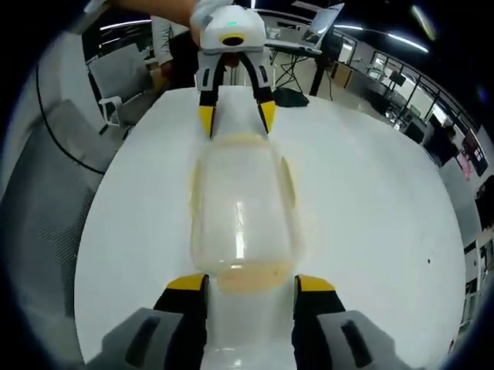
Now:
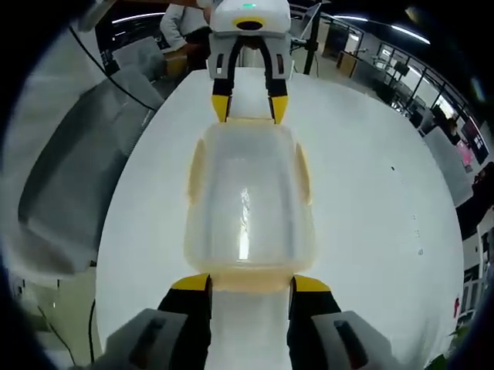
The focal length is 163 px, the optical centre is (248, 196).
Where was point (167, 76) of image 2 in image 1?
[151, 90]
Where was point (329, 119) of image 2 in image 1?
[373, 201]
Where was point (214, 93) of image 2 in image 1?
moved
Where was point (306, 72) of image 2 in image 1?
[313, 90]
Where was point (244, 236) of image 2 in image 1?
moved
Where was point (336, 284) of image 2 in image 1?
out of view
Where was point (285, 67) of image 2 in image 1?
moved
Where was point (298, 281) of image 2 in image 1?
on the gripper
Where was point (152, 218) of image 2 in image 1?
out of view
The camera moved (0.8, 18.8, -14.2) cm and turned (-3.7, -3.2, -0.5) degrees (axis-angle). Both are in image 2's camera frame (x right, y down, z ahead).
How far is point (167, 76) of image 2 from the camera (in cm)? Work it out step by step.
Match in image 1: (151, 90)
Lens distortion: too large to triangulate
Estimated depth ≈ 104.3 cm
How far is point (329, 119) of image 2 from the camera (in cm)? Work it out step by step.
Match in image 1: (373, 201)
Lens distortion: too large to triangulate
Estimated depth ≈ 33.5 cm
